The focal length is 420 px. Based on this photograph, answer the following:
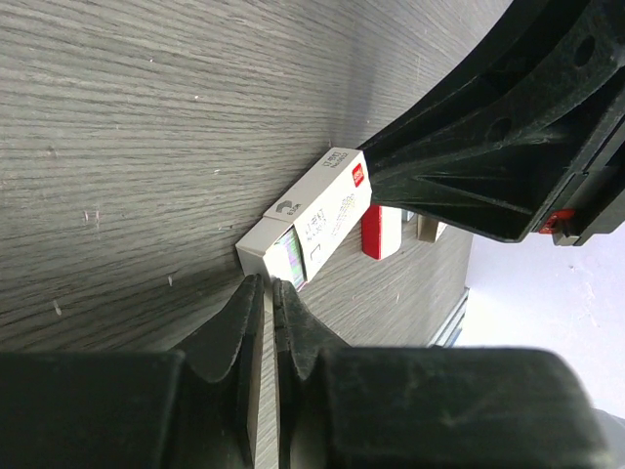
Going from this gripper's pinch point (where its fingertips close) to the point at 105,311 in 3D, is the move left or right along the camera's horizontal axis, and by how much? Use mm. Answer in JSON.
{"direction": "left", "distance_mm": 36}

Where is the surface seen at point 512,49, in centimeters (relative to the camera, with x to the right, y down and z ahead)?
(6.9, -6.5, 15.4)

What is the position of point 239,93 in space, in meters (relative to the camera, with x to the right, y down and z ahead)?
(-0.024, -0.045, 0.134)

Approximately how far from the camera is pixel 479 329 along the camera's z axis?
0.721 meters

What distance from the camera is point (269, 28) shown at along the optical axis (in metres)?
0.142

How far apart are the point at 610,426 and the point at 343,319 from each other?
0.262 meters

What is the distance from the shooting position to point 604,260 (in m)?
0.609

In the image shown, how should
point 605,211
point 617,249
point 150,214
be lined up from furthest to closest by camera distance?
point 617,249, point 605,211, point 150,214

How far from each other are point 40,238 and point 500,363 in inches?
3.53

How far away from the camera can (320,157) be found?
0.190 meters

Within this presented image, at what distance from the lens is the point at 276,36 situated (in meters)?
0.146

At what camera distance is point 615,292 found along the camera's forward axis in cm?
61.3

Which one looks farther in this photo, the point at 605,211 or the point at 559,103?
the point at 605,211

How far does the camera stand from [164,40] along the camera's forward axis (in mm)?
105

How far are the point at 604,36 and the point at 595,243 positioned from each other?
591 mm

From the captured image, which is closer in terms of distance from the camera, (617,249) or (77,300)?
(77,300)

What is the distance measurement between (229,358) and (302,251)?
8.1 centimetres

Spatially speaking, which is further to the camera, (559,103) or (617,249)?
(617,249)

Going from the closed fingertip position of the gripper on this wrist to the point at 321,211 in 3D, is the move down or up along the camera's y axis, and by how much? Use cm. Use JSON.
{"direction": "up", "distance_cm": 2.8}

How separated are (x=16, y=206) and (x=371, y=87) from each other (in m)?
0.185

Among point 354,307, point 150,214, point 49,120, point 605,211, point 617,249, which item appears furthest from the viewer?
point 617,249

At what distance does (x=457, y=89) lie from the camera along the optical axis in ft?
0.558

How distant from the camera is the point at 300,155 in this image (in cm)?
17.5

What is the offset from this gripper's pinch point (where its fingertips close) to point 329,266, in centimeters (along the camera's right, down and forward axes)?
(2.5, -0.3, 7.1)

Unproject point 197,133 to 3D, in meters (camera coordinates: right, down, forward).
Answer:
(-0.034, -0.030, 0.121)

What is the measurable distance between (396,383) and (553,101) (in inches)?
4.91

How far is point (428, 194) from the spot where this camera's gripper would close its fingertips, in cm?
9.0
